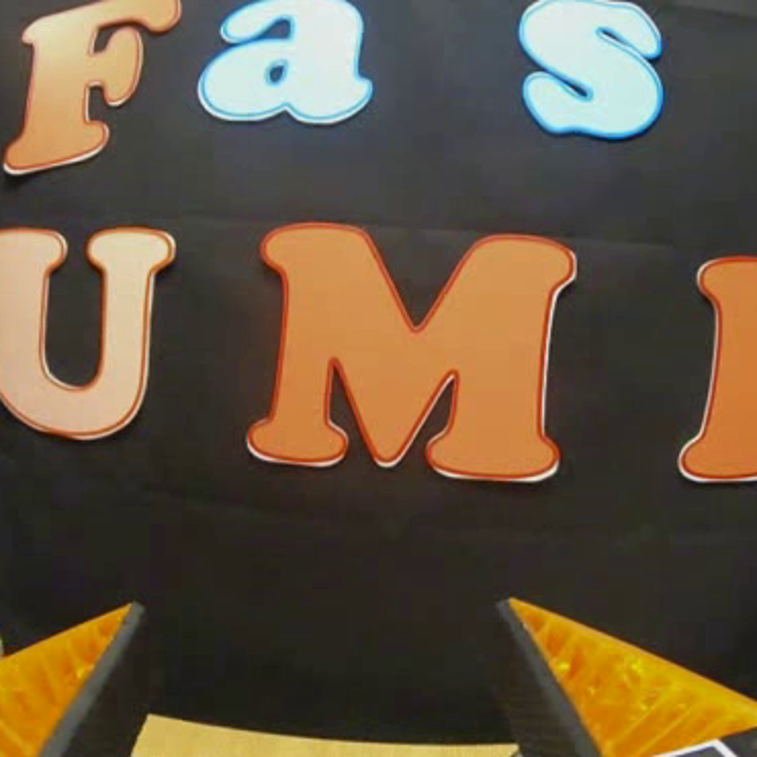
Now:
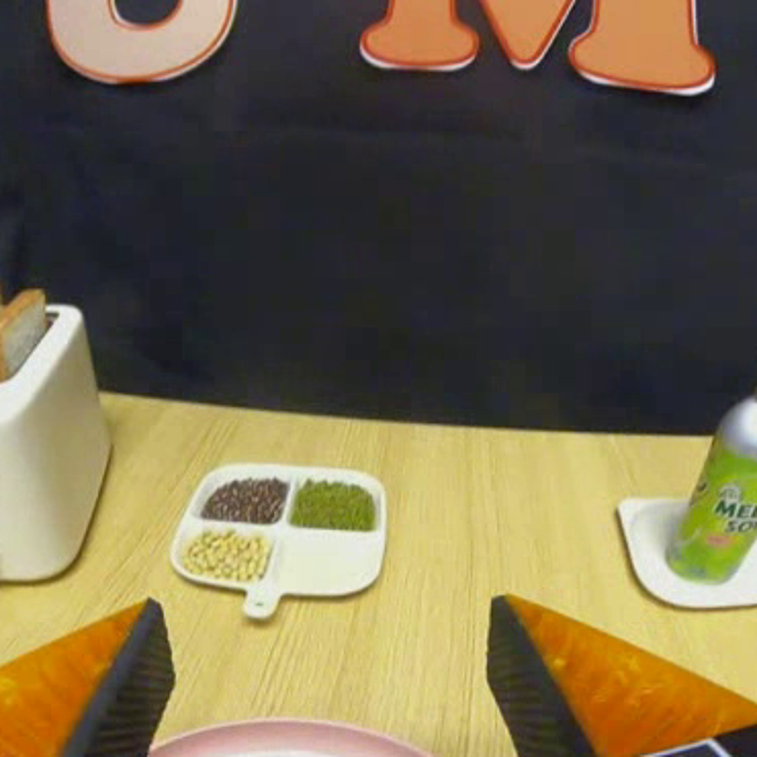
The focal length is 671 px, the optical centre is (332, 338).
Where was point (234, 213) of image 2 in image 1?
[133, 555]
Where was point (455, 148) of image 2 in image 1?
[321, 522]
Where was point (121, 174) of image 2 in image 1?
[40, 505]
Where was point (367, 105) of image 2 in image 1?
[251, 485]
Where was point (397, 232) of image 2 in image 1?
[270, 587]
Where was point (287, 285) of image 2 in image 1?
[175, 619]
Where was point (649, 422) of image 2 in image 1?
[499, 741]
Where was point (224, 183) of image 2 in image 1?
[125, 529]
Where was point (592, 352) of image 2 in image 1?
[442, 688]
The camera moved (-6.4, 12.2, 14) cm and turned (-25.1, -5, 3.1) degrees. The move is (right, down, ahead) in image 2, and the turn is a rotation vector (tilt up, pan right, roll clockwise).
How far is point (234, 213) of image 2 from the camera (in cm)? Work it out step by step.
In image 1: (133, 555)
Lens distortion: too large to triangulate
Estimated depth ≈ 74.2 cm
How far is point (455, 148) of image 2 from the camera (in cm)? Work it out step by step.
In image 1: (321, 522)
Lens distortion: too large to triangulate
Estimated depth ≈ 64.5 cm
